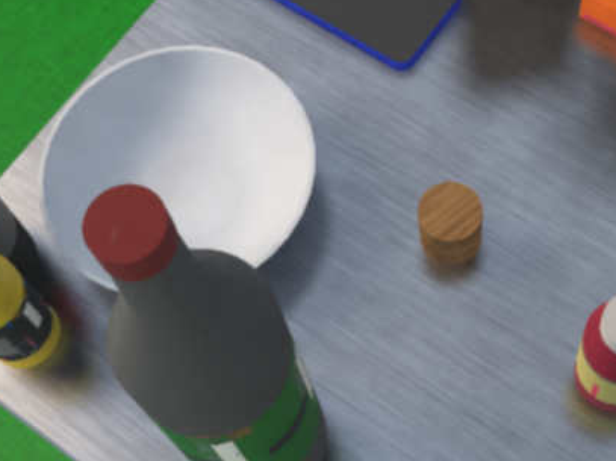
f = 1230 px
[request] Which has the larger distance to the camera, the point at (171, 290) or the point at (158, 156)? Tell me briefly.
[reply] The point at (158, 156) is further away.
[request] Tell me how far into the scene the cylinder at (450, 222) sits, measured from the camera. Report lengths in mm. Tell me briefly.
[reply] 698 mm or so.
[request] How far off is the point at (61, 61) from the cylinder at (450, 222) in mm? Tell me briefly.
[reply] That's roughly 1159 mm.
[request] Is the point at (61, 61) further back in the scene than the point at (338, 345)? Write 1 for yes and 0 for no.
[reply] 1
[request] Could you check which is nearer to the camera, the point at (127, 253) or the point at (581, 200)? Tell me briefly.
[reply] The point at (127, 253), I think.
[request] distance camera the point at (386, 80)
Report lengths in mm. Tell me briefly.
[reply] Around 781 mm.
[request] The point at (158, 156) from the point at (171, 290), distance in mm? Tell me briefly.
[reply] The distance is about 332 mm.
